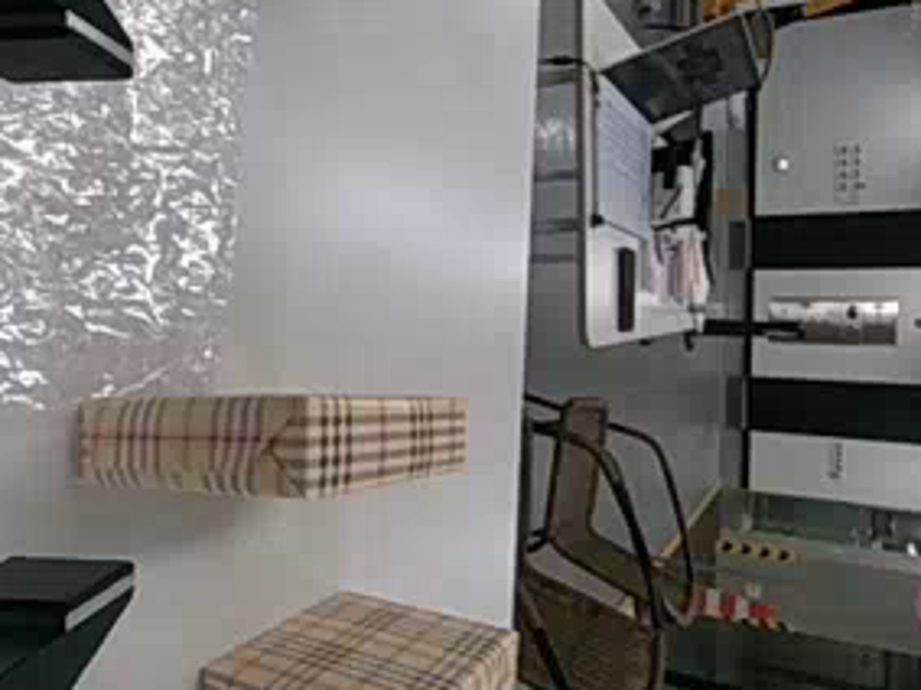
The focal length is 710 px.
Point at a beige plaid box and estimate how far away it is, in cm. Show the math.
Pixel: (366, 652)
Edge pixels: (232, 650), (515, 650)
Apparent span = 515 − 232 = 283 px
Actual span ≈ 13.1 cm
Depth = focal length × actual span ÷ apparent span = 710 × 13.1 ÷ 283 = 32.9 cm
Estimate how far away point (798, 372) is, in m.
9.261
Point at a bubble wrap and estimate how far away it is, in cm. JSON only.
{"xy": [56, 187], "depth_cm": 25.0}
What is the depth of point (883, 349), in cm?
886.7
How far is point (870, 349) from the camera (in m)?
8.937
